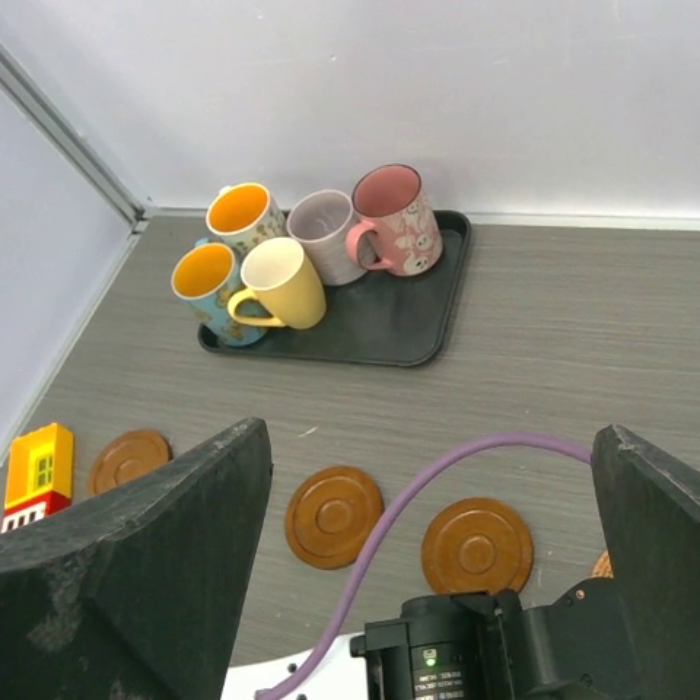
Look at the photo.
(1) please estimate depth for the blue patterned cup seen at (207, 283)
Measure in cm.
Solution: The camera is 78.0cm from the blue patterned cup seen at (207, 283).
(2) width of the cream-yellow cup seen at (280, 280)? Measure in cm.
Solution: Something like 9.5cm.
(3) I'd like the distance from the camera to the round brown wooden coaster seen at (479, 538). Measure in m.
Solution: Its depth is about 0.620m.
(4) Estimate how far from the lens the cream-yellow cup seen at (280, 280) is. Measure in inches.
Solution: Roughly 30.3in from the viewpoint.
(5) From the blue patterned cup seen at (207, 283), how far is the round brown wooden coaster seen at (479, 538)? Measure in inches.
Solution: Approximately 17.8in.
